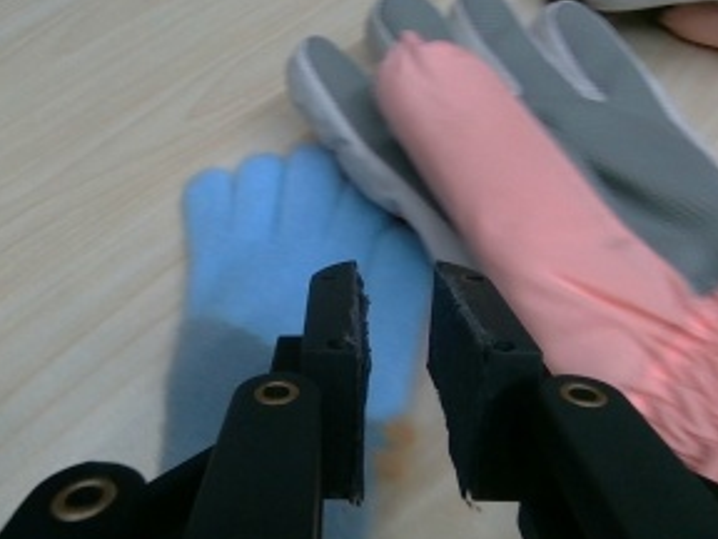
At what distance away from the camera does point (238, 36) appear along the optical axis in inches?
8.91

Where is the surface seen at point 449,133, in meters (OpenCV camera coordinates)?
(0.023, -0.034, 0.138)

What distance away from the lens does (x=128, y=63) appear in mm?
220

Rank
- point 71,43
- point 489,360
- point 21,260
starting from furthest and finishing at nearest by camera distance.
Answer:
point 71,43, point 21,260, point 489,360

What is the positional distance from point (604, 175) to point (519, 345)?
92mm

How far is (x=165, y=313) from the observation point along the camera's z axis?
0.171m

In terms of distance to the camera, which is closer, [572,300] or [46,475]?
[572,300]

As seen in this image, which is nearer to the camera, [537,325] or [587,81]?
[537,325]

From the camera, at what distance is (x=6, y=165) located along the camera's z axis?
198 mm

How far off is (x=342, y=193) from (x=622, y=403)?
125mm

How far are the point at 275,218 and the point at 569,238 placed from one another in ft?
0.295

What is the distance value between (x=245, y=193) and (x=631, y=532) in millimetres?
154

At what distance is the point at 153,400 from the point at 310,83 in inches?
4.26

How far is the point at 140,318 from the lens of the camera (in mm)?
170

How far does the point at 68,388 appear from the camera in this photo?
0.161m

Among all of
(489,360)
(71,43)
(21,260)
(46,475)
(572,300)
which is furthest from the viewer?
(71,43)

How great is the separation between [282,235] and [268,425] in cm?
11.1

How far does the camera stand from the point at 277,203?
178 mm

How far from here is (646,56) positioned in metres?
0.218

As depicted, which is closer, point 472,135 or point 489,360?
point 489,360

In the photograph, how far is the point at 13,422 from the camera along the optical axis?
0.156 metres

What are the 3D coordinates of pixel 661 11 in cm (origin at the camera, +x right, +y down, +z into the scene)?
(12.1, -10.3, 21.7)

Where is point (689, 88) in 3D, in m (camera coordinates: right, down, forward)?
(0.128, -0.070, 0.211)
